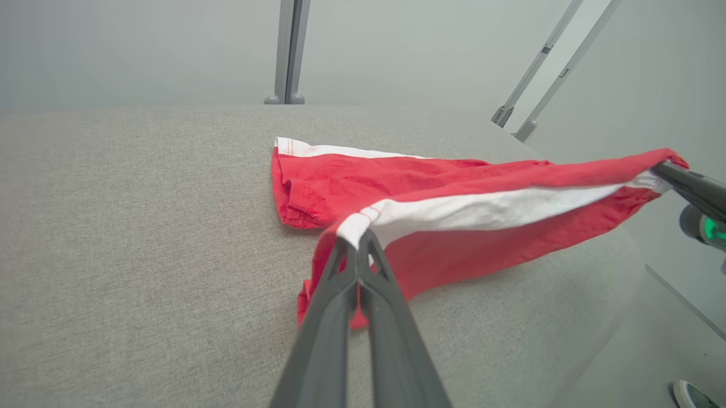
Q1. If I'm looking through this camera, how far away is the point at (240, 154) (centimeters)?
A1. Estimated at 31.0 cm.

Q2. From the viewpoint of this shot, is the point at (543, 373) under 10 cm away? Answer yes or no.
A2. no

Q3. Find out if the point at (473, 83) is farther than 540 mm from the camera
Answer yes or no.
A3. yes

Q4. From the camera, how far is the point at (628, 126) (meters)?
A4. That's 0.930 m.

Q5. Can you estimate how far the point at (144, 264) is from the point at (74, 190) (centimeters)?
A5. Roughly 10.2 cm.

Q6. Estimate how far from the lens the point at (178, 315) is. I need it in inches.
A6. It's about 7.2 in away.

